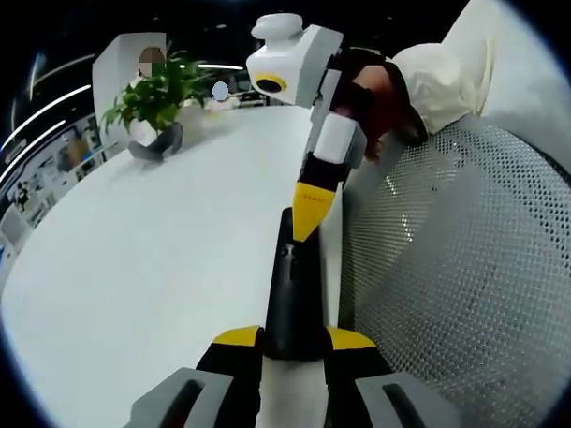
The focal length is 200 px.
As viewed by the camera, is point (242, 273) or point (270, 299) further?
point (242, 273)

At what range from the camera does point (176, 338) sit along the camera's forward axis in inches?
4.32

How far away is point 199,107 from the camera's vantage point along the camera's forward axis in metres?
0.536

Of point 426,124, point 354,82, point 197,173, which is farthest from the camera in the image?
point 197,173

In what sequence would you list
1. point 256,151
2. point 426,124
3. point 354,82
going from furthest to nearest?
point 256,151
point 426,124
point 354,82

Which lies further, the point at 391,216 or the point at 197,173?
the point at 197,173

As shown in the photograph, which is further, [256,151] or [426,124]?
[256,151]

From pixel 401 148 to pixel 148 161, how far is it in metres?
0.608

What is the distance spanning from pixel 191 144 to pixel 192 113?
10.4 cm

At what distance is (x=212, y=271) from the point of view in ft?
0.535

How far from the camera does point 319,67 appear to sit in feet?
0.369

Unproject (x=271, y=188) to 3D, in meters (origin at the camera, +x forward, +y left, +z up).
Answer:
(0.272, 0.019, 0.035)

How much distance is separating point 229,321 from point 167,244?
0.122m

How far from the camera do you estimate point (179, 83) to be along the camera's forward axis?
0.427m

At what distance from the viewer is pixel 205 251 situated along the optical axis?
182mm

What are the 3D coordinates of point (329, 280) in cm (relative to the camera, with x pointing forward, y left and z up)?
(15.0, -3.6, -5.3)

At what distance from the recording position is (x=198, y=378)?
4.9cm

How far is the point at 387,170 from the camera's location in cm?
19.5

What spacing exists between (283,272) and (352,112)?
0.121 meters

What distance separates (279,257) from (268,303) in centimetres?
3.8

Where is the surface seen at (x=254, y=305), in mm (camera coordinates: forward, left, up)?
(135, 24, -68)

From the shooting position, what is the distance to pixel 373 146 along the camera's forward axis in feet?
0.539

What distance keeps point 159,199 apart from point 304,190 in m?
0.257
